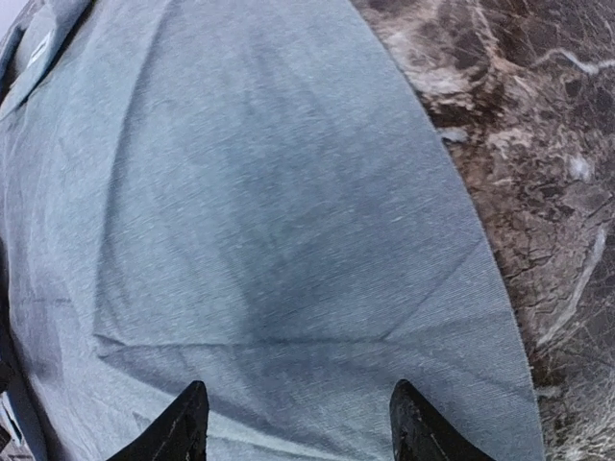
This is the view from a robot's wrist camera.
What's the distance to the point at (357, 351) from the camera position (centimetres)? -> 10.2 cm
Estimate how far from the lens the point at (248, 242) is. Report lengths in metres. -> 0.118 m
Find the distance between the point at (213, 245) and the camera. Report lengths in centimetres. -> 12.4 cm
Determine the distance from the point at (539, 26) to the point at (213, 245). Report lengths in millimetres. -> 145 mm
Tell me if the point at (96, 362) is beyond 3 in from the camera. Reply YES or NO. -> YES
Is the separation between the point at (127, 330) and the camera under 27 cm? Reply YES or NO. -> YES
